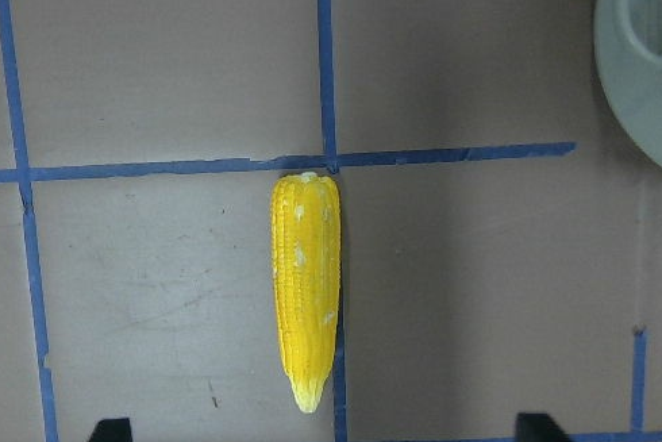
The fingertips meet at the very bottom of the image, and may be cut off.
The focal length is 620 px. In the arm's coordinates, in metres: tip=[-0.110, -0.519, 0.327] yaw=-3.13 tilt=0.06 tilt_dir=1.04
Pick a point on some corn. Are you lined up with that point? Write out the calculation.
Corn: at (307, 214)
Spot straight below the gripper: (299, 227)
Error right in the image ≈ 0.005 m
Error up in the image ≈ 0.009 m
Image right, in the arm's axes = (cos(yaw), sin(yaw)) = (cos(-3.13), sin(-3.13)) = (-1.000, -0.012)
Image up, in the arm's axes = (-sin(yaw), cos(yaw)) = (0.012, -1.000)
Move = error right * image right + error up * image up = 0.005 * (-1.000, -0.012) + 0.009 * (0.012, -1.000) = (-0.005, -0.009) m
Target = tip + move = (-0.110, -0.519) + (-0.005, -0.009) = (-0.115, -0.528) m
Distance to move = sqrt((-0.005)^2 + (-0.009)^2) = 0.010 m
Lined up (within 0.02 m)? 0.010 < 0.02, so yes
